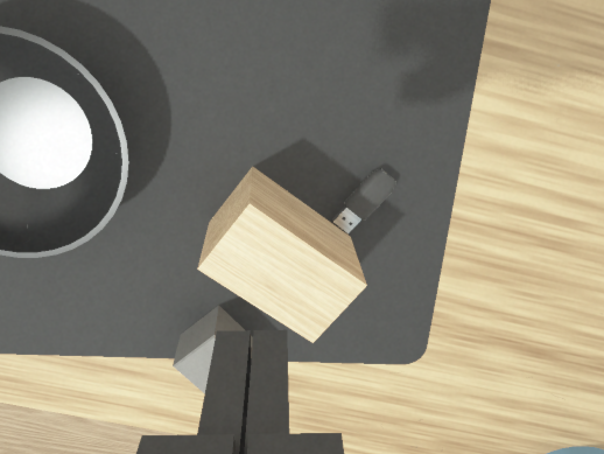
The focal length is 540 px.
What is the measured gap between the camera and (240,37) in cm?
27.2

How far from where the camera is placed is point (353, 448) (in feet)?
1.279

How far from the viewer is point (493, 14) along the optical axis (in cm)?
27.6

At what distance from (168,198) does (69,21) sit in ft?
0.343

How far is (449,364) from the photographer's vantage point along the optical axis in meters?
0.364

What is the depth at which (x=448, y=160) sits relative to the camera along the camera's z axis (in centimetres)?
30.6

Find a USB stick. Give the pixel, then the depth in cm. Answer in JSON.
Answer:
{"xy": [365, 200], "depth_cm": 30.3}

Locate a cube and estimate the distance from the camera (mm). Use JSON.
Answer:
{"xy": [201, 346], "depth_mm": 308}

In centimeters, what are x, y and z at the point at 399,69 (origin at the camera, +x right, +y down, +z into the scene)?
(5.1, -8.3, 28.4)

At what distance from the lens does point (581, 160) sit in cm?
31.1

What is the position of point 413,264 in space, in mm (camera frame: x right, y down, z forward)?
(68, 23, 332)

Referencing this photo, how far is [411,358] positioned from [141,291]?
18.0 centimetres

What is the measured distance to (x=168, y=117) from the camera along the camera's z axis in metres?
0.286

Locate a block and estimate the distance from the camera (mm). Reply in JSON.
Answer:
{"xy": [281, 257], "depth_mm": 260}

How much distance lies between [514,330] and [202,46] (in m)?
0.261

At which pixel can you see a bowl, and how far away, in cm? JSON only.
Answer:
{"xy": [11, 141], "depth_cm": 28.2}

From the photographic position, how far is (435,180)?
31.0 centimetres

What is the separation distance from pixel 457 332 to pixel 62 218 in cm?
25.1
